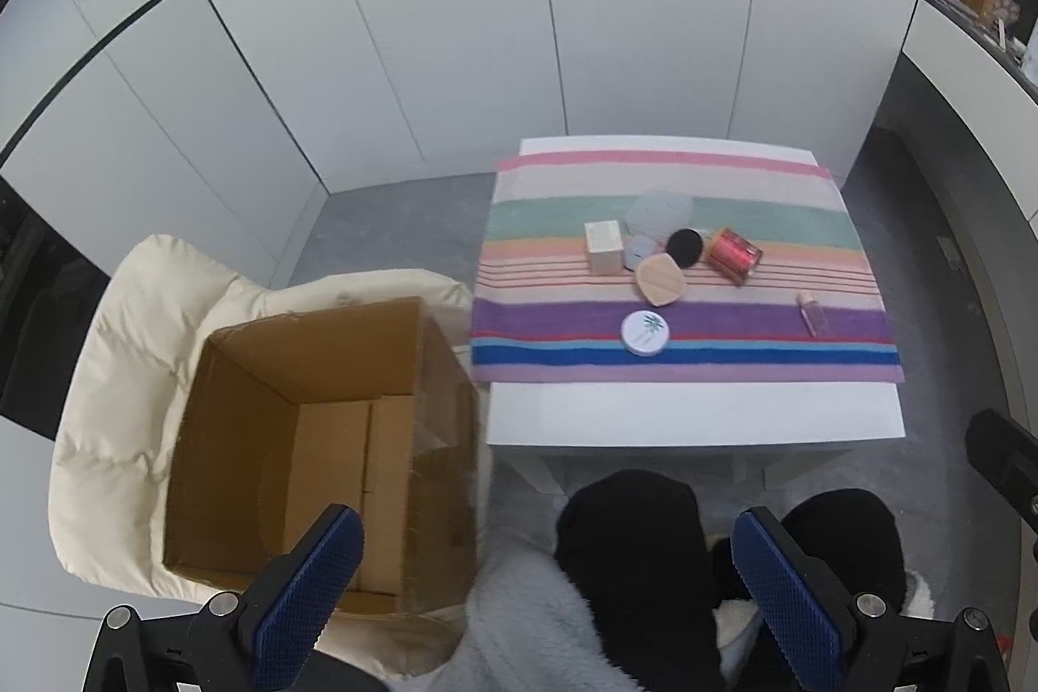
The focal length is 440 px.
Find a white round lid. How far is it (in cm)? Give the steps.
Location: (642, 331)
Edges: (621, 333), (669, 333)
Apparent span = 669 - 621 = 48 px
True span: about 5.8 cm
Depth = focal length * true span / apparent span = 440 * 5.8 / 48 = 53.2 cm
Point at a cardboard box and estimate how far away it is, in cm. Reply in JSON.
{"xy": [352, 405], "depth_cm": 58.1}
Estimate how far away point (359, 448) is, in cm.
55.4
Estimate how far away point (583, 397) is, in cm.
50.9
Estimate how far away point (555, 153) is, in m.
0.670
